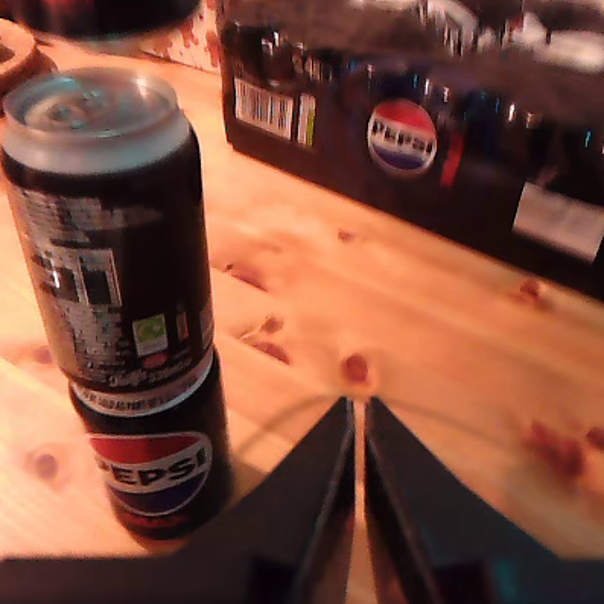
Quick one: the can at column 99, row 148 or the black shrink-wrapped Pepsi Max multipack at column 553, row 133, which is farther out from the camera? The black shrink-wrapped Pepsi Max multipack.
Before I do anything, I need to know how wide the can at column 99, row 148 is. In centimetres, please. ~6.0 cm.
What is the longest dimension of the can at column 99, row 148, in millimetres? ~118 mm.
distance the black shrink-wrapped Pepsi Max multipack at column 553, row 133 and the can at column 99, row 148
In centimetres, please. ~32.5 cm.
